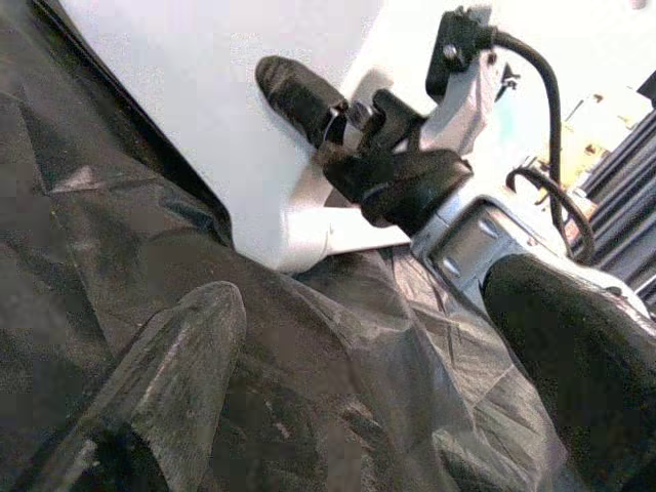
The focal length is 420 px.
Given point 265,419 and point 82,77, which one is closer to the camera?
point 265,419

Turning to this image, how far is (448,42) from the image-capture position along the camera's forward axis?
7.34 inches

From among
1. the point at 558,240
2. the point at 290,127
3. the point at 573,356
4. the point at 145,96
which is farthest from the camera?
the point at 145,96

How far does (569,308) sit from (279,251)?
209 millimetres

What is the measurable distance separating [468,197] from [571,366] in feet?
0.418

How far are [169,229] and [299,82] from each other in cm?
12.6

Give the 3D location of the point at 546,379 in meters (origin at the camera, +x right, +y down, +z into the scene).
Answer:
(0.040, 0.025, 0.078)

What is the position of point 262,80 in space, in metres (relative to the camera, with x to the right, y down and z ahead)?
(-0.040, -0.094, 0.232)

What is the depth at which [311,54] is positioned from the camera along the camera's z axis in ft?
0.728

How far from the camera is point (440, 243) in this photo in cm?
19.6

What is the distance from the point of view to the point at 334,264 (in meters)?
0.335

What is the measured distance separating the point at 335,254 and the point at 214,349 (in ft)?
0.857

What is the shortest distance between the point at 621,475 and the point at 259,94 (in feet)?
0.786

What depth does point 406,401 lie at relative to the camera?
25.1 cm

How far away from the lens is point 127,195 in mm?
268

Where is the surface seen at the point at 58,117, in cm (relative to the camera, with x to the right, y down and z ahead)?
(-19.5, -9.2, 29.2)

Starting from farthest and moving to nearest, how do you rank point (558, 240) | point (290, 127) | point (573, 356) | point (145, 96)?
point (145, 96), point (290, 127), point (558, 240), point (573, 356)

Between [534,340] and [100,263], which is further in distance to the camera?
[100,263]

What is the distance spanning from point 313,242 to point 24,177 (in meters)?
0.173

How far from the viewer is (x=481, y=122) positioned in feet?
0.649

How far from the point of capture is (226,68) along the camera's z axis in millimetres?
260

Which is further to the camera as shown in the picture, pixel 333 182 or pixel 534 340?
pixel 333 182

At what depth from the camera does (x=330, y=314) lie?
27.3 centimetres
